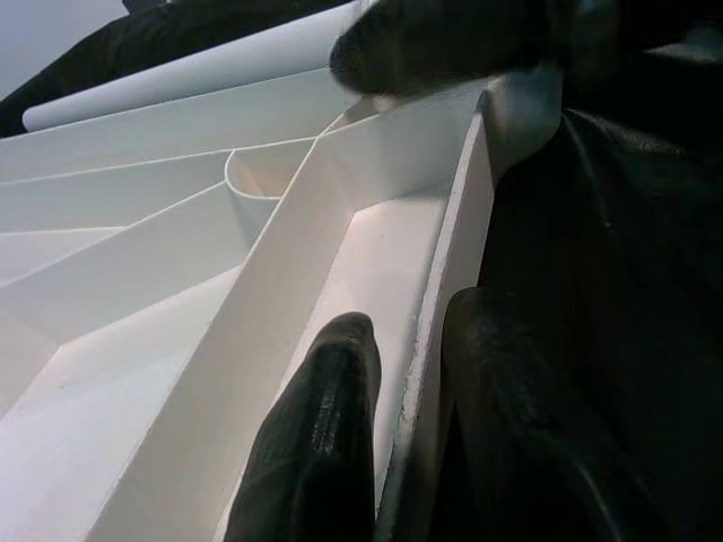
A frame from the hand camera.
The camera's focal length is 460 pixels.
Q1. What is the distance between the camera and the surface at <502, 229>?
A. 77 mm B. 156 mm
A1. B

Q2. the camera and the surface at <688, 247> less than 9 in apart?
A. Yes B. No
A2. A

